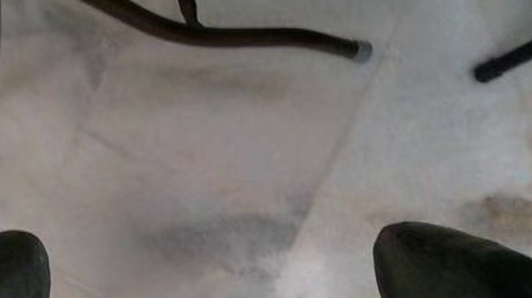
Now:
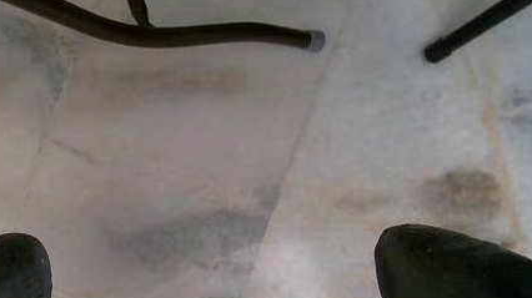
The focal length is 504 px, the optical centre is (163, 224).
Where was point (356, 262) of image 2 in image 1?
hidden
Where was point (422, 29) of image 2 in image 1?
[474, 47]
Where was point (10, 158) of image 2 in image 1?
[43, 146]
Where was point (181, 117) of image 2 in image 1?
[218, 118]
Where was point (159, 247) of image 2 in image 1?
[185, 247]
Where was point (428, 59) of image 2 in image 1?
[478, 78]
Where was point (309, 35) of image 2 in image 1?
[356, 45]
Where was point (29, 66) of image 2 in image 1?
[69, 55]
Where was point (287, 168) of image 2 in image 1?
[322, 178]
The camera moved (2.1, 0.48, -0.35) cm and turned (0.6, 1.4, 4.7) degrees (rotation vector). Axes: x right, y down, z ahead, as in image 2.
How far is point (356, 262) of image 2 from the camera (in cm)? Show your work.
In image 1: hidden, so can't triangulate
Estimated depth ≈ 60.8 cm
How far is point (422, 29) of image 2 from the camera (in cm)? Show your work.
In image 1: (474, 47)
Lens distortion: small
With the camera's turn undone = (474, 47) rotated by (-0.6, -1.4, -4.7) degrees = (441, 31)
Parallax in x = 441 - 422 = 19 px
Pixels from centre = 441 - 163 = 278 px
Depth = (focal length × move right - pixels from centre × move ahead) / parallax = (504 × 2.1 - 278 × (-0.35)) / 19 = (1058.4 - (-97.3)) / 19 = 1155.7 / 19 = 60.8 cm
